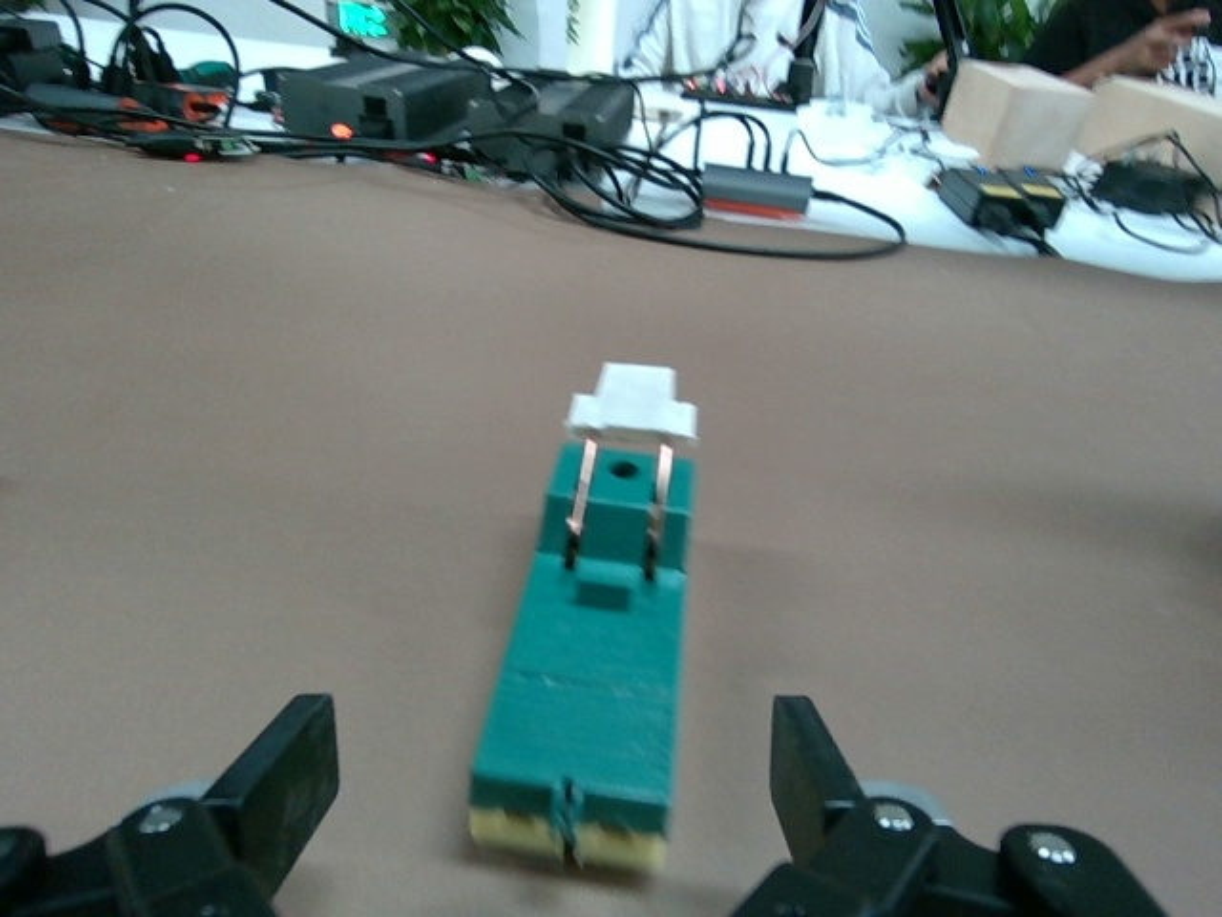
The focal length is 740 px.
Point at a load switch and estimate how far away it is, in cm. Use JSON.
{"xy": [592, 650], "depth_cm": 18.2}
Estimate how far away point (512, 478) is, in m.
0.29
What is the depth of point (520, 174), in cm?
61.9
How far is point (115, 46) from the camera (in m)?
0.66
